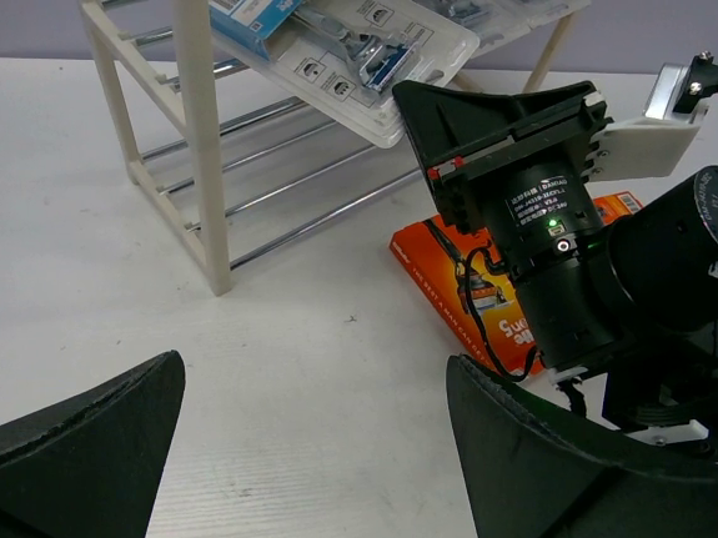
Estimate the left/right move needed to align the gripper with the white shelf leg at (192, 25). [mm]
67 mm to the left
Question for the scene: gripper goes 500 mm ahead in its facing direction — is the blue box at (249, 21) still beyond it? (yes/no)
no
The gripper needs to line up with the orange pack; what side-to-side move does that take in mm?
102 mm to the right
What's the approach-axis offset to the orange pack from the fingertips in mm?
288 mm
Along the approach direction, how far is the white shelf leg at (192, 25) past the fingertips in mm?
177 mm
can u tell if the blue box is left or right of gripper
left
